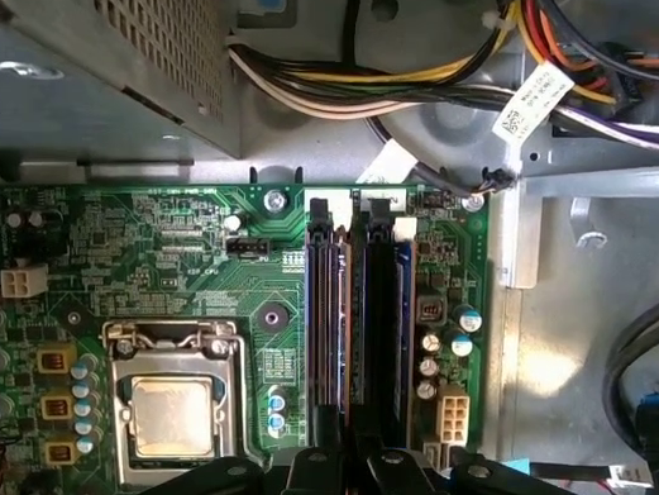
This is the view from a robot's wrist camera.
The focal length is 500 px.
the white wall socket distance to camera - not in view
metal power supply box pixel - (91, 63)
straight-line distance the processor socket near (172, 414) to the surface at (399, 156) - 13 centimeters
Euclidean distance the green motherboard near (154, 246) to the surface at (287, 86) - 7 centimeters
